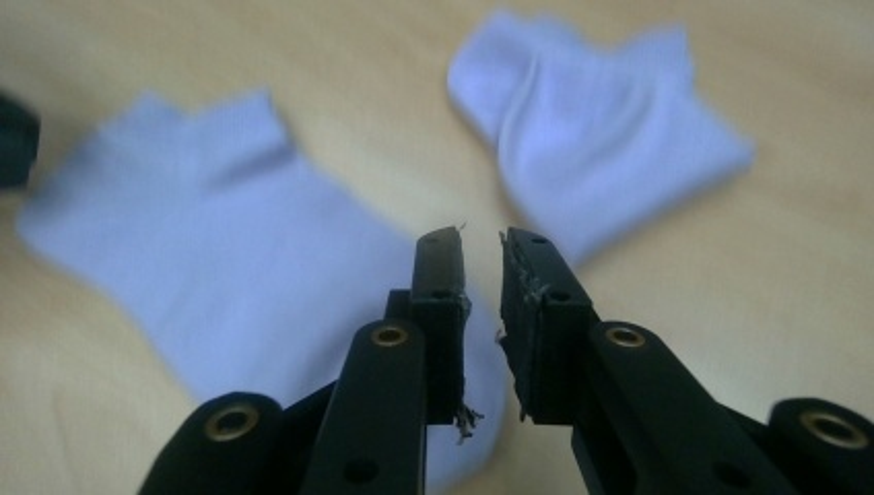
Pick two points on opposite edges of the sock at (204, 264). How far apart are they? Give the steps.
Physical size: about 8.0 cm
Edge pixels: (144, 330), (303, 157)
Size in pixels = sqrt((303 - 144)^2 + (330 - 157)^2) = 235 px
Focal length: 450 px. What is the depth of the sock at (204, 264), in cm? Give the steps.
Distance from the camera = focal length * physical size / size in pixels = 450 * 8.0 / 235 = 15.3 cm
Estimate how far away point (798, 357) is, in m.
0.144
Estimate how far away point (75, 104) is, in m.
0.188
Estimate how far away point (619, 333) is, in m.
0.070
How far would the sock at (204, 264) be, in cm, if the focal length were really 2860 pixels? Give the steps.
Distance from the camera = focal length * physical size / size in pixels = 2860 * 8.0 / 235 = 97.4 cm
